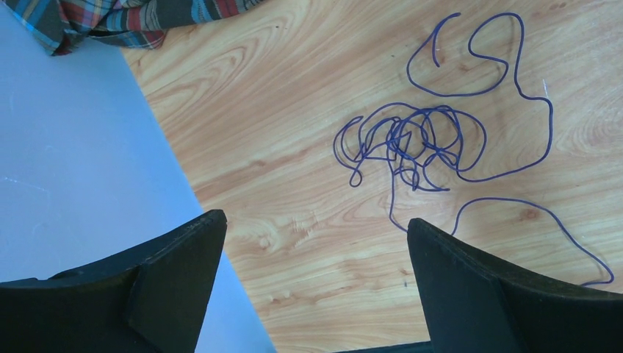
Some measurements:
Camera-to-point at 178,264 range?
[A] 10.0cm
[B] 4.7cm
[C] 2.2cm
[A] 10.0cm
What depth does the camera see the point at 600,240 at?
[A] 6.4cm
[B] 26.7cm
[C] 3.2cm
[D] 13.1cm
[B] 26.7cm
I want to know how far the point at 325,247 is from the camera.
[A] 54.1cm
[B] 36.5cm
[B] 36.5cm
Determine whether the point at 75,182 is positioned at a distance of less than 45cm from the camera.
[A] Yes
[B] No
[A] Yes
